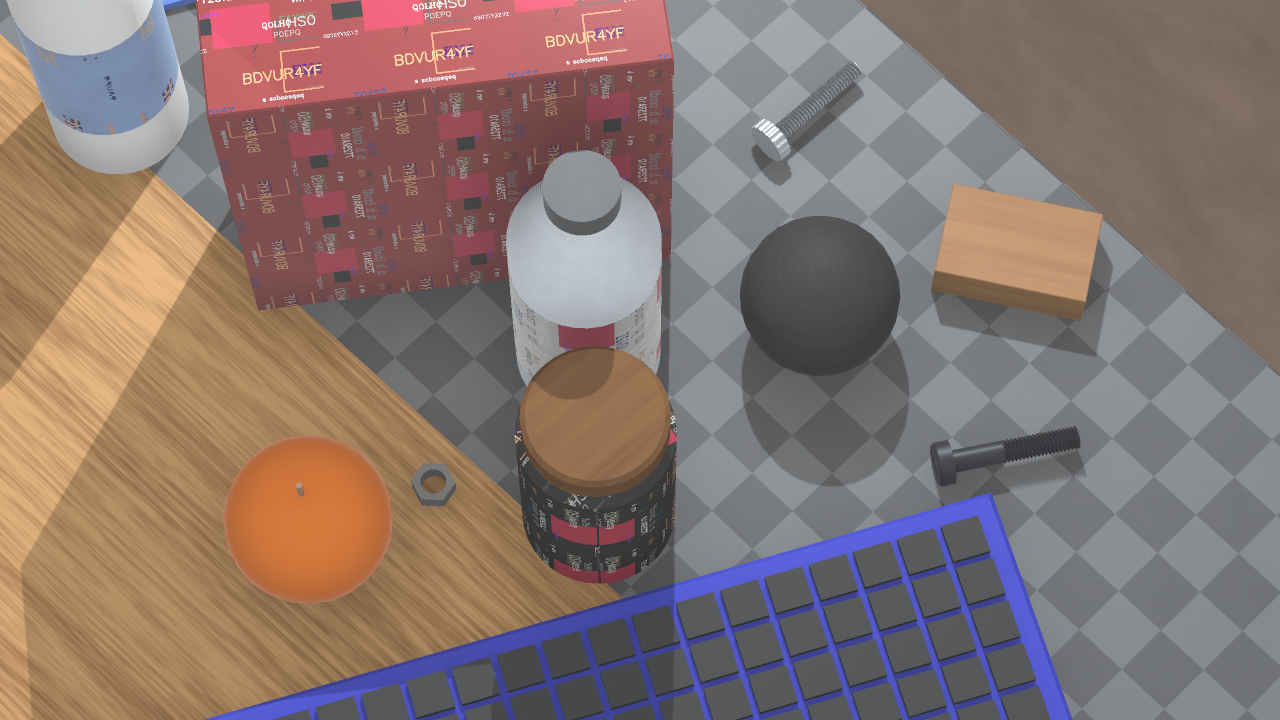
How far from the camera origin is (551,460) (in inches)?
53.86

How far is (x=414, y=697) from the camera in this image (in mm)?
1441

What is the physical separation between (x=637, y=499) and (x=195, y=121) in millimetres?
301

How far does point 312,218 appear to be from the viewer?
1.439 meters

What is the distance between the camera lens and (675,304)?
152.2 cm

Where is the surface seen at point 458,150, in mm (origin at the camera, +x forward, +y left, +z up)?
(1398, 71, 82)

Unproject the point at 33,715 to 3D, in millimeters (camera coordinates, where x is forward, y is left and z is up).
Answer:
(1455, 247, -145)

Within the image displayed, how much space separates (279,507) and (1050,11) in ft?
2.187

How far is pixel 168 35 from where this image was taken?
1.487 meters

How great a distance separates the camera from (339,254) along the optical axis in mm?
1476

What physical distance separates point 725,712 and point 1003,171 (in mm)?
276

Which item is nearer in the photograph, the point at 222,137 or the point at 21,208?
the point at 222,137

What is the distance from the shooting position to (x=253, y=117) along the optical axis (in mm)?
1347

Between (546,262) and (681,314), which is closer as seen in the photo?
(546,262)

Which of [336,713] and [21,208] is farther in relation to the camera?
[21,208]

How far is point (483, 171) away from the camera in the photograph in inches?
55.89

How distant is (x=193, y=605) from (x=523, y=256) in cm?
21.4
